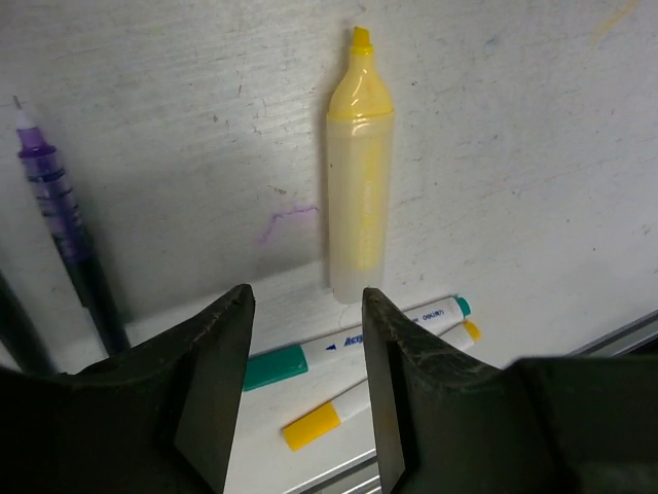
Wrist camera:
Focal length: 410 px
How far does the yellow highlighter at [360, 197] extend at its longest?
around 10.2 cm
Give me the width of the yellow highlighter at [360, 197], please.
around 2.3 cm
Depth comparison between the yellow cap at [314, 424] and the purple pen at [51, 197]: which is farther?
the yellow cap
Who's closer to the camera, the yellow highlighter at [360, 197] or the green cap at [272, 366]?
the yellow highlighter
